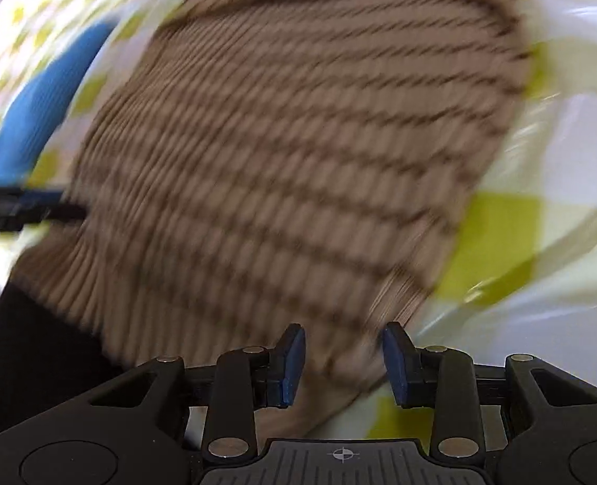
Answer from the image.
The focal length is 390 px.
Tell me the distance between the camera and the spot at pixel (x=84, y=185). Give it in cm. roughly 30.7 cm
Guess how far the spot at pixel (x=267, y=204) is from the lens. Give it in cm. roughly 21.9 cm
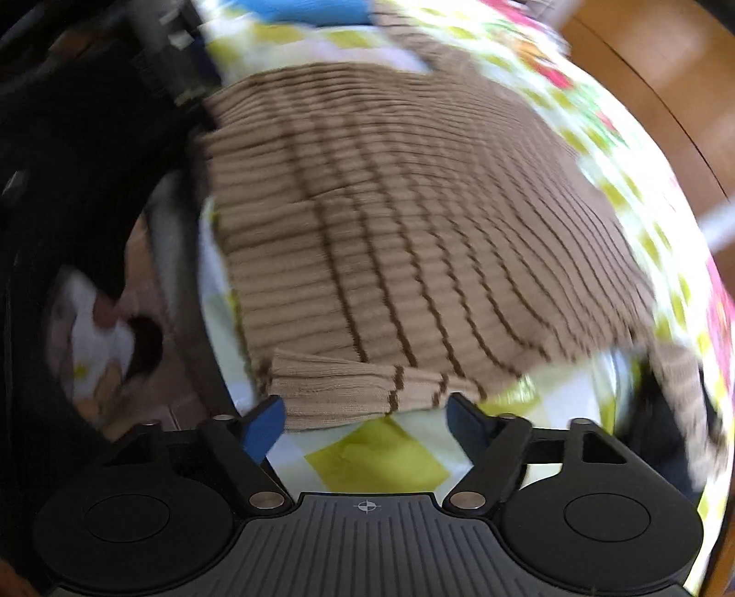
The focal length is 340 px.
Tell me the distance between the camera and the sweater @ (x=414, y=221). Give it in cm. roughly 23.7 cm
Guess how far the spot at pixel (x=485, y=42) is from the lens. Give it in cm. roughly 51.4 cm
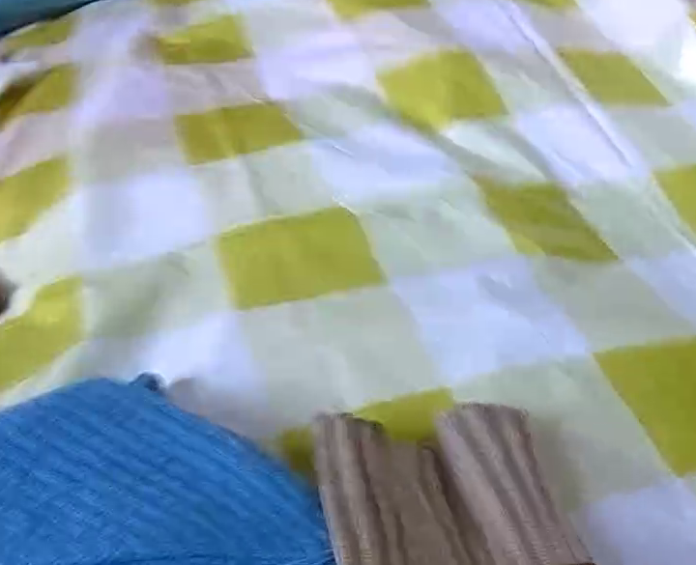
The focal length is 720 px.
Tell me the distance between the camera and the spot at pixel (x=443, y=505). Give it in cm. roughly 15.5 cm
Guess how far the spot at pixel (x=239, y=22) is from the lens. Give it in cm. roughly 44.1 cm
